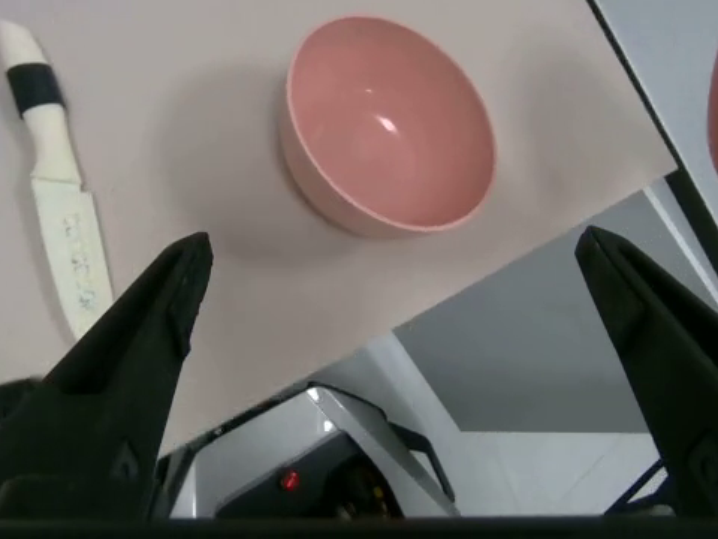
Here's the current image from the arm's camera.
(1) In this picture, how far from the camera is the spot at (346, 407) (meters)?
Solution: 0.881 meters
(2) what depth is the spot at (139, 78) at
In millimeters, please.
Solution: 315 millimeters
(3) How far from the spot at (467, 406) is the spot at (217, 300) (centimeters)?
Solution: 88.5 centimeters
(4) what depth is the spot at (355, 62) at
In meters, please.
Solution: 0.342 meters
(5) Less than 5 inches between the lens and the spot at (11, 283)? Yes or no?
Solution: No
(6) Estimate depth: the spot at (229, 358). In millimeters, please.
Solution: 288 millimeters
